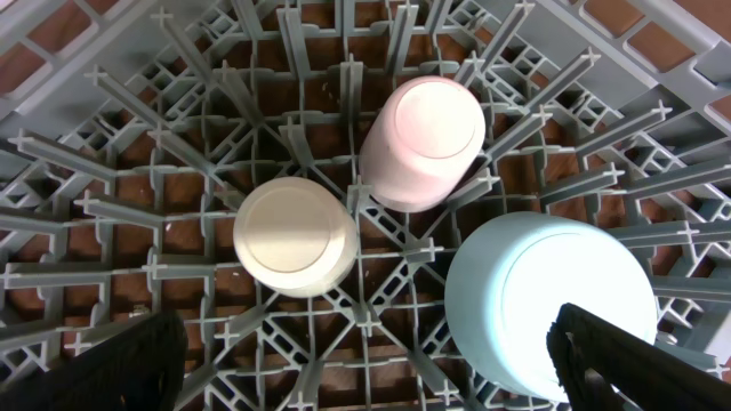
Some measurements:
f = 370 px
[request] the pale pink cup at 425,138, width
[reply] Looks like 57 millimetres.
